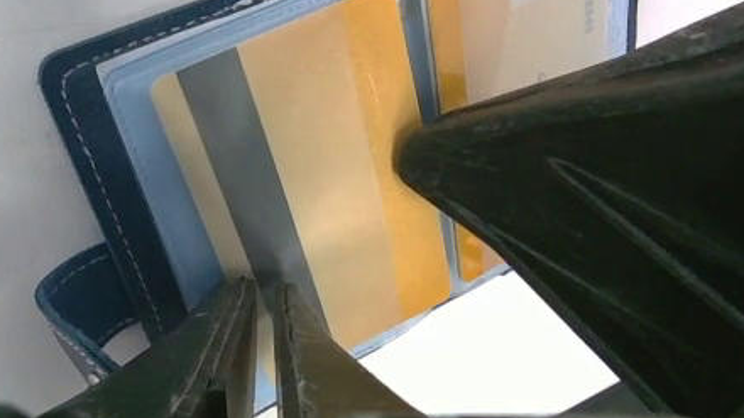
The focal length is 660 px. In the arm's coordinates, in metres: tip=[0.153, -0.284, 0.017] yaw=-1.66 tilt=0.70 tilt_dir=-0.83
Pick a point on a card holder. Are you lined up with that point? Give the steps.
Card holder: pixel (230, 126)
Where the gripper would land, going straight down: (245, 274)
Gap right in the picture: about -0.006 m
Gap up in the picture: about 0.039 m
Picture right, in the arm's axes = (cos(yaw), sin(yaw)) = (cos(-1.66), sin(-1.66)) = (-0.089, -0.996)
Picture up, in the arm's axes = (-sin(yaw), cos(yaw)) = (0.996, -0.089)
Move = gap right * picture right + gap up * picture up = -0.006 * (-0.089, -0.996) + 0.039 * (0.996, -0.089) = (0.039, 0.003) m
Goal = tip + move = (0.153, -0.284) + (0.039, 0.003) = (0.192, -0.281) m
Length of the move = sqrt(0.039^2 + 0.003^2) = 0.039 m
Lined up (within 0.02 m)? 0.039 >= 0.02, so no
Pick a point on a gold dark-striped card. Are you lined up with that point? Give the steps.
Gold dark-striped card: pixel (286, 124)
Where the gripper would land, going straight down: (245, 274)
Gap right in the picture: about 0.006 m
Gap up in the picture: about 0.038 m
Picture right, in the arm's axes = (cos(yaw), sin(yaw)) = (cos(-1.66), sin(-1.66)) = (-0.089, -0.996)
Picture up, in the arm's axes = (-sin(yaw), cos(yaw)) = (0.996, -0.089)
Move = gap right * picture right + gap up * picture up = 0.006 * (-0.089, -0.996) + 0.038 * (0.996, -0.089) = (0.037, -0.009) m
Goal = tip + move = (0.153, -0.284) + (0.037, -0.009) = (0.190, -0.293) m
Length of the move = sqrt(0.037^2 + (-0.009)^2) = 0.038 m
Lined up (within 0.02 m)? 0.038 >= 0.02, so no
